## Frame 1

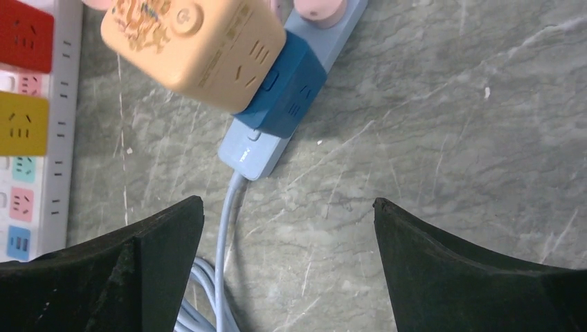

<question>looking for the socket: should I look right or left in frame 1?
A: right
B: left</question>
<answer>B</answer>
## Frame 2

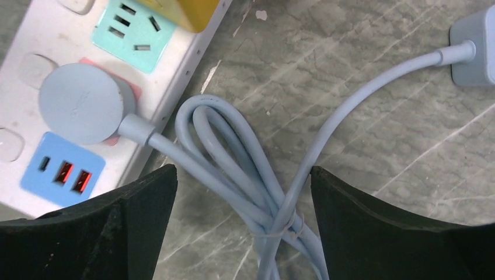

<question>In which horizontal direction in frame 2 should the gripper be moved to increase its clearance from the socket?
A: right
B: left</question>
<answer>A</answer>
